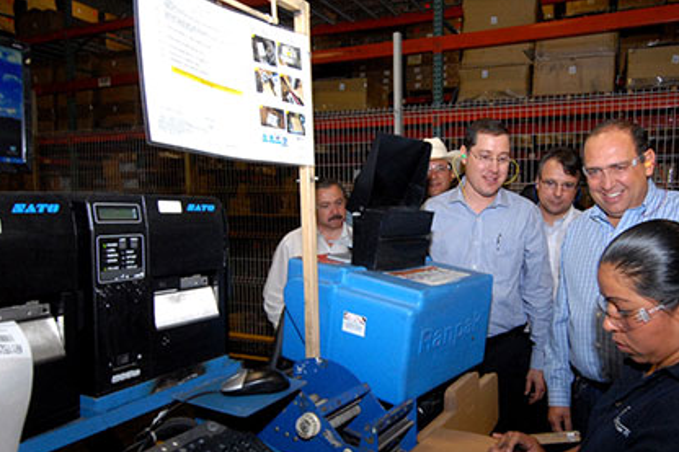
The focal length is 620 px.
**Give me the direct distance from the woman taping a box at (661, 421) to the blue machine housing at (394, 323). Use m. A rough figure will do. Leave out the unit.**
0.5

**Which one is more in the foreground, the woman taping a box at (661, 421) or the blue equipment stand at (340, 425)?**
woman taping a box

